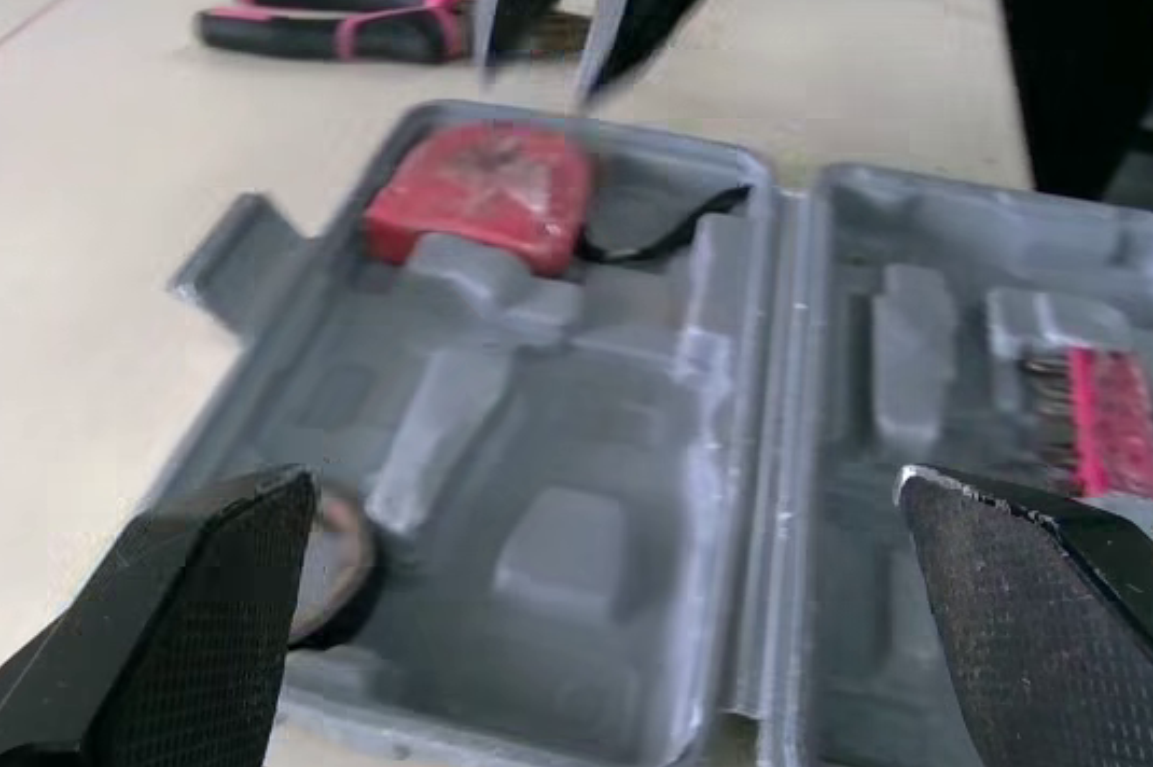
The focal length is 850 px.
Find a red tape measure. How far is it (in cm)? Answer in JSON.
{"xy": [481, 190], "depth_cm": 24.4}
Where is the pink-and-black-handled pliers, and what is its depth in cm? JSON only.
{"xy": [324, 16], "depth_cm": 34.5}
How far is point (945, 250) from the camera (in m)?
0.248
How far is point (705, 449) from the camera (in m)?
0.197
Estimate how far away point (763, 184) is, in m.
0.251
